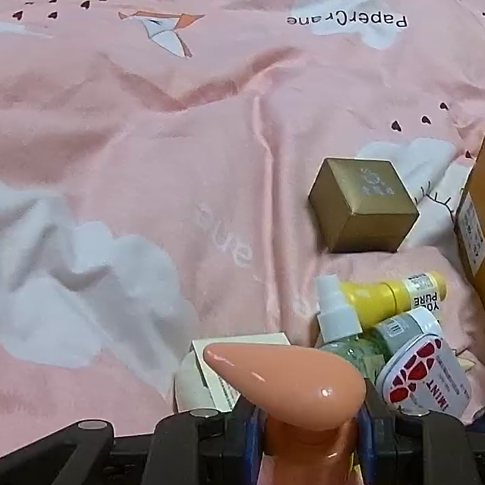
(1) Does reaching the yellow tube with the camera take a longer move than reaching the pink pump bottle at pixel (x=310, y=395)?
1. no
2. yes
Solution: 2.
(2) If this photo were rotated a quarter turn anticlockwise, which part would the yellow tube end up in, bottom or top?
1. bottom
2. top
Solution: 2.
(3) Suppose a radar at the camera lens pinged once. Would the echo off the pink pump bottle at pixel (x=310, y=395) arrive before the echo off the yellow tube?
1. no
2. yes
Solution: 2.
